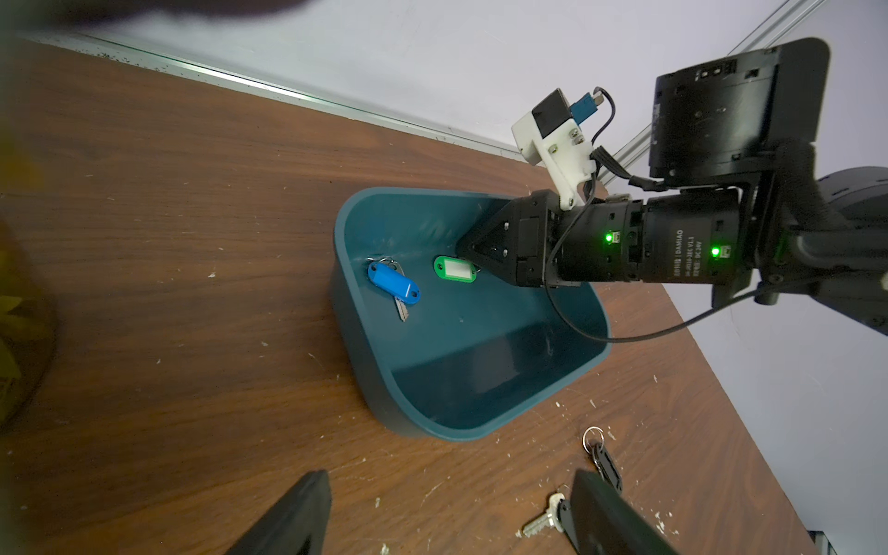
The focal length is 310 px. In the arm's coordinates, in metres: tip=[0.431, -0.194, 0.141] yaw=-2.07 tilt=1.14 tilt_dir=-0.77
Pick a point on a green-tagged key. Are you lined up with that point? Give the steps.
Green-tagged key: at (451, 268)
Where the gripper would land if it went straight down: (337, 500)
Offset right in the picture ~ 0.072 m
Offset up in the picture ~ 0.183 m
Picture right, in the arm's axes = (cos(yaw), sin(yaw)) = (cos(-2.07), sin(-2.07)) = (-0.479, -0.878)
Picture up, in the arm's axes = (-sin(yaw), cos(yaw)) = (0.878, -0.479)
Move = offset right * picture right + offset up * picture up = 0.072 * (-0.479, -0.878) + 0.183 * (0.878, -0.479) = (0.126, -0.151) m
Goal = tip + move = (0.431, -0.194) + (0.126, -0.151) = (0.557, -0.345) m
Distance to move = sqrt(0.126**2 + (-0.151)**2) = 0.197 m
Lined up (within 0.02 m)? 0.197 >= 0.02, so no
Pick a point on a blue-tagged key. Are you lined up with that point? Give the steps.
Blue-tagged key: at (384, 276)
Where the gripper would land if it went straight down: (337, 500)
Offset right in the picture ~ 0.006 m
Offset up in the picture ~ 0.148 m
Picture right, in the arm's axes = (cos(yaw), sin(yaw)) = (cos(-2.07), sin(-2.07)) = (-0.479, -0.878)
Picture up, in the arm's axes = (-sin(yaw), cos(yaw)) = (0.878, -0.479)
Move = offset right * picture right + offset up * picture up = 0.006 * (-0.479, -0.878) + 0.148 * (0.878, -0.479) = (0.127, -0.076) m
Goal = tip + move = (0.431, -0.194) + (0.127, -0.076) = (0.558, -0.270) m
Distance to move = sqrt(0.127**2 + (-0.076)**2) = 0.148 m
Lined up (within 0.02 m)? 0.148 >= 0.02, so no
